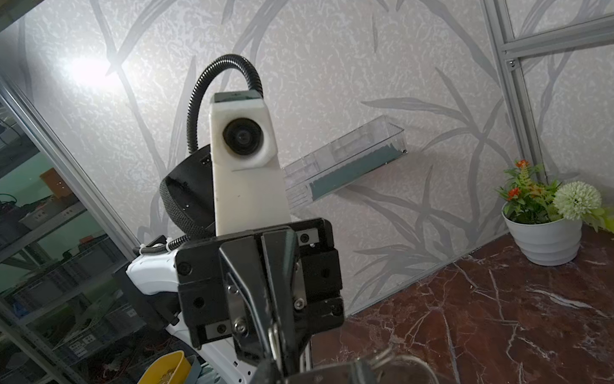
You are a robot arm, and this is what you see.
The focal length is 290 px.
What distance separates the surface at [450, 376] from the camera?
A) 20.0 in
B) 12.2 in
C) 33.1 in
A
How far are the surface at [500, 137] and the surface at [37, 374] from each other?
A) 227.0 in
B) 132.2 in
C) 389.9 in
D) 77.0 in
B
How much greater is the camera distance to the surface at [113, 108] than to the surface at [463, 355]?
A) 1.7 in
B) 6.1 in
C) 3.2 in
B
Out of the surface at [37, 374] and the surface at [534, 157], which is closer in?
A) the surface at [37, 374]
B) the surface at [534, 157]
B
What's the length of the vector from the surface at [450, 376] to the surface at [463, 355]?
A) 13.1 in
B) 1.9 in
C) 3.6 in
D) 6.9 in
B
Depth reading at the surface at [248, 25]?
A) 14.7 in
B) 45.7 in
C) 8.3 in
D) 25.9 in
D
Tell me the distance from the camera to the surface at [500, 137].
A) 29.6 in
B) 19.9 in
C) 44.2 in
A
Kindly provide the distance between the surface at [113, 108] and the surface at [248, 25].
A) 14.2 in
B) 24.9 in
C) 43.7 in
D) 8.1 in
A
